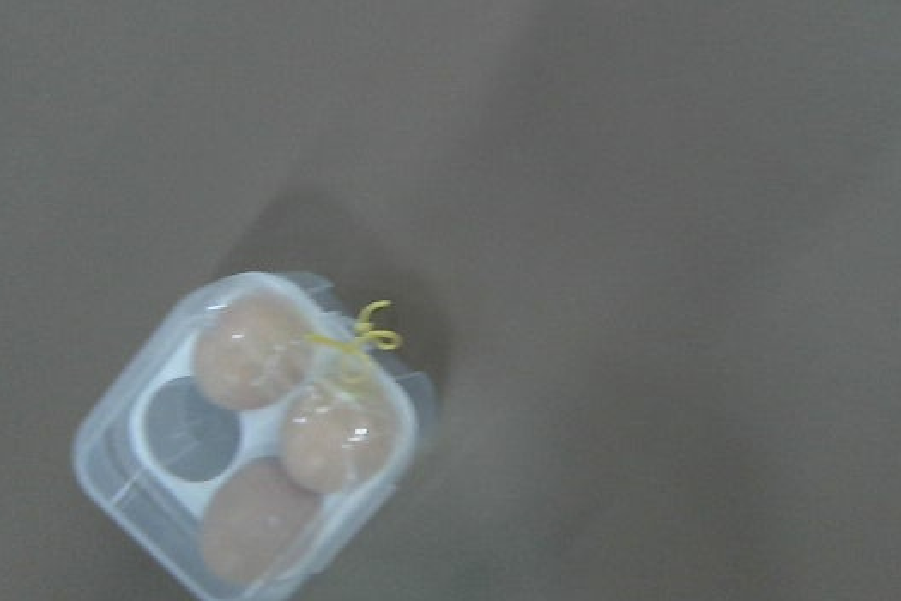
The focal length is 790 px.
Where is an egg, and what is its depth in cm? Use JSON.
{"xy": [261, 512], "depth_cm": 29.2}
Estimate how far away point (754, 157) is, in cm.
30.0
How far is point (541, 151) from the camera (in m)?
0.315
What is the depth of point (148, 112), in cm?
34.7
